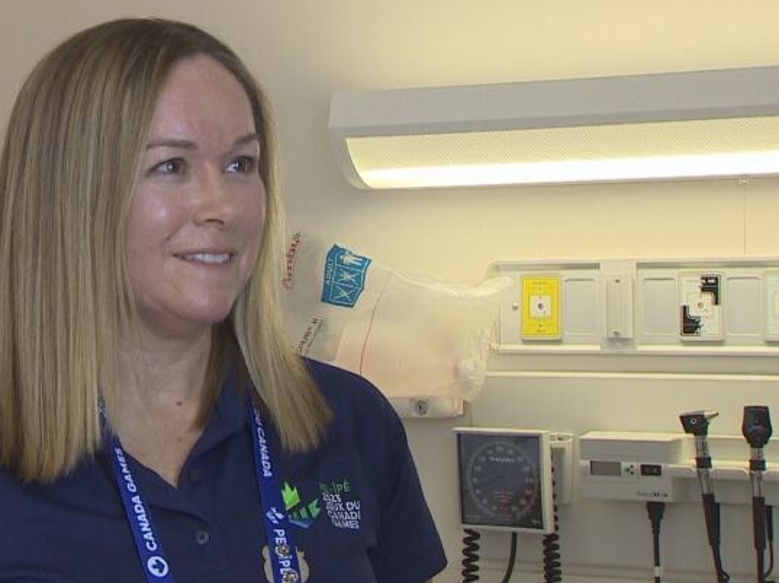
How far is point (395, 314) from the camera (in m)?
2.29
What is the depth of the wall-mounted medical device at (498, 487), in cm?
222.1
